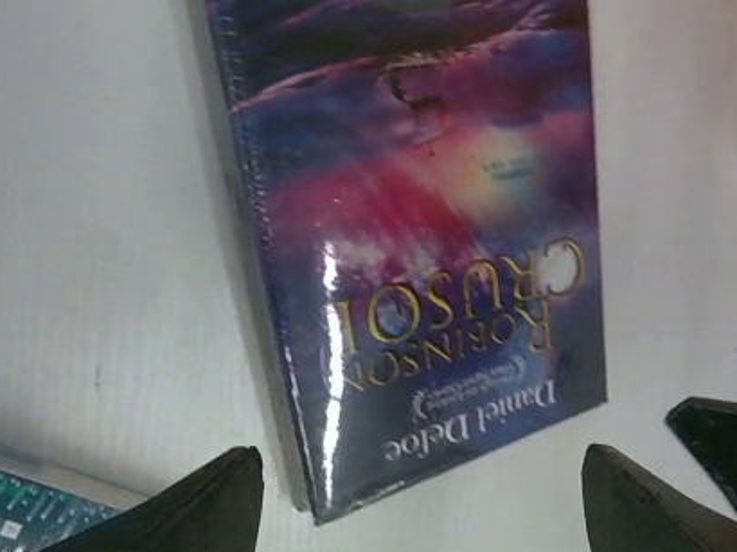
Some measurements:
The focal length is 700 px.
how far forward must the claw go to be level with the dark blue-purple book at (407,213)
Around 5 inches.

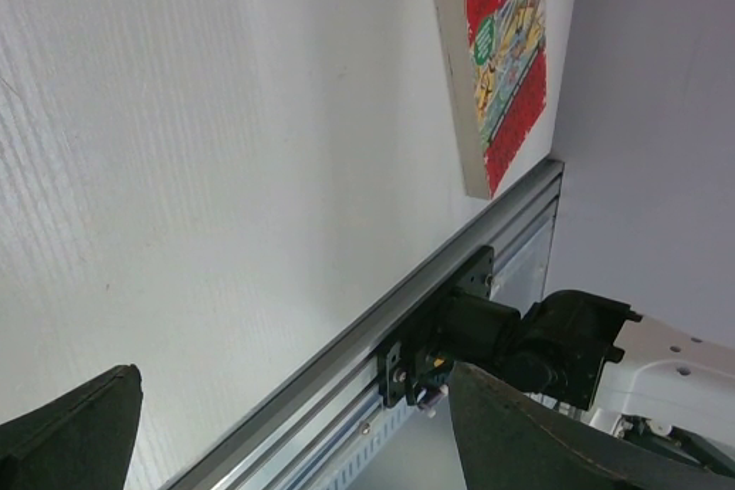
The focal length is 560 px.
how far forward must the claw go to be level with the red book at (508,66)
Around 13 inches.

